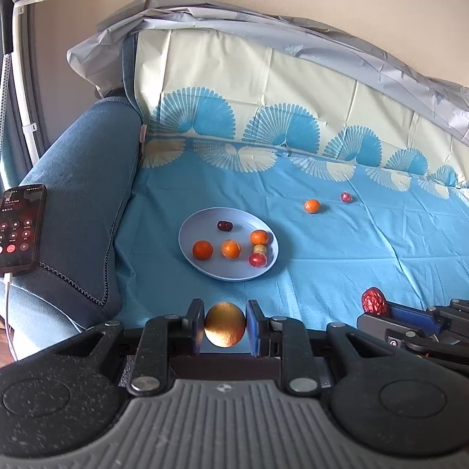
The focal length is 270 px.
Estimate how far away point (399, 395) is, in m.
0.048
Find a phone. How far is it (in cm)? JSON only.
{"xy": [16, 229], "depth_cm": 27.0}
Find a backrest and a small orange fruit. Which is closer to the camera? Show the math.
Backrest: pixel (270, 90), depth ≈ 72.9 cm
Small orange fruit: pixel (225, 329), depth ≈ 12.6 cm
Comparison: 12.6 < 72.9
Answer: small orange fruit
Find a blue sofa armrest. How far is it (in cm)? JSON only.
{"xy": [82, 202], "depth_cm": 37.9}
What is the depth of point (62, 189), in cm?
35.9
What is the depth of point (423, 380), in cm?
5.1
